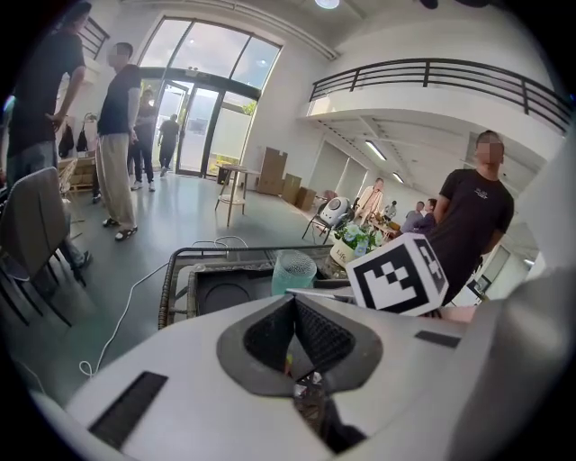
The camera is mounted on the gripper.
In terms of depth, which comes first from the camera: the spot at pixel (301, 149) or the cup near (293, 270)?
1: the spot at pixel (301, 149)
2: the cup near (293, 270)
2
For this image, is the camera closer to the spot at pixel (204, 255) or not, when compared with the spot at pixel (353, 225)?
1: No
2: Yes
2
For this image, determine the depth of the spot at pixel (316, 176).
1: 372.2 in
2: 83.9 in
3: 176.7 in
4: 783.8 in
3
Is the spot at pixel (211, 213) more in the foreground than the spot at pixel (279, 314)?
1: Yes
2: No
2
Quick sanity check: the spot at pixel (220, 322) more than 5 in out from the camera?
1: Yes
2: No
2
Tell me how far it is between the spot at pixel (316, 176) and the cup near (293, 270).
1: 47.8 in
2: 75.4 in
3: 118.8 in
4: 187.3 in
4
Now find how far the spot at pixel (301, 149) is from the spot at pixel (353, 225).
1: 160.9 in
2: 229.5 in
1
